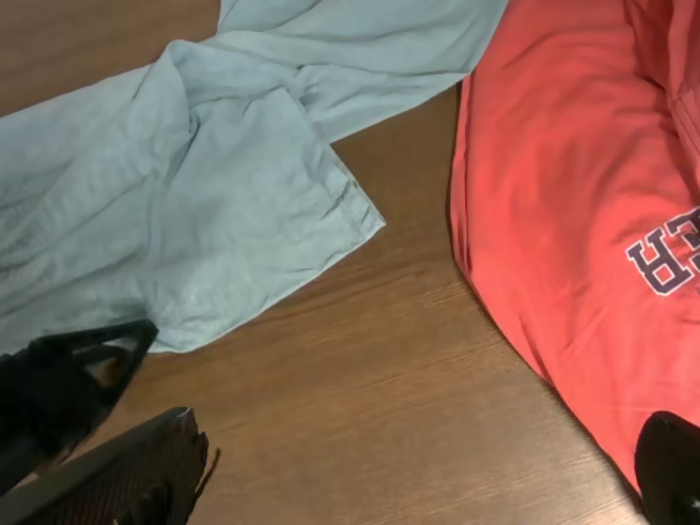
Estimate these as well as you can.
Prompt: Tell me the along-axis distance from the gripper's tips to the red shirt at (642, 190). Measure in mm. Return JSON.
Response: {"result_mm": 307}

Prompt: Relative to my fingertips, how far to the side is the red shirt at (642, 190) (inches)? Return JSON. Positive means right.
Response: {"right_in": 7.2}

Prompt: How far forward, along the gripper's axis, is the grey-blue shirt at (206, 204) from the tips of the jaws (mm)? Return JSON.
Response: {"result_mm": 325}

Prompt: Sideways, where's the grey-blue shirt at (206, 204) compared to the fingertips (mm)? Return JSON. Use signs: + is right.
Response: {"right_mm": -189}

